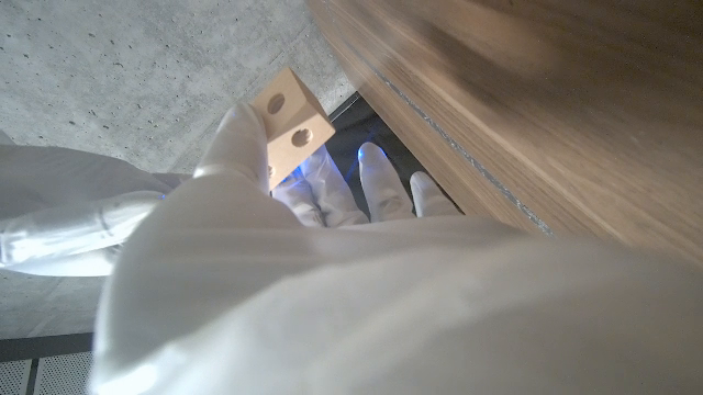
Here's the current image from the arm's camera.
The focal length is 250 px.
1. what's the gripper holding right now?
a tan block with holes
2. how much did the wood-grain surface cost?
i can't tell what it cost from a photo.
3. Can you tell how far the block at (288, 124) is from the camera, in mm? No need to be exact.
The depth is 115 mm.
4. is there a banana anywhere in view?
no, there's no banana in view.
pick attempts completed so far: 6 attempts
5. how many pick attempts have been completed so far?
6 attempts have been completed so far.
